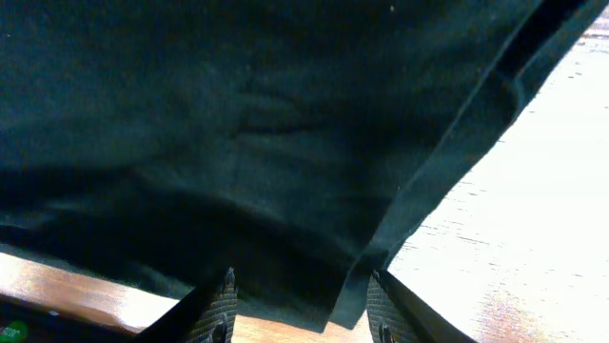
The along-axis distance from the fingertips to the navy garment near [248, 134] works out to 1.2 inches.
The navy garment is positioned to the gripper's left.
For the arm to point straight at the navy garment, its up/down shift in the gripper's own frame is 1.5 inches up.
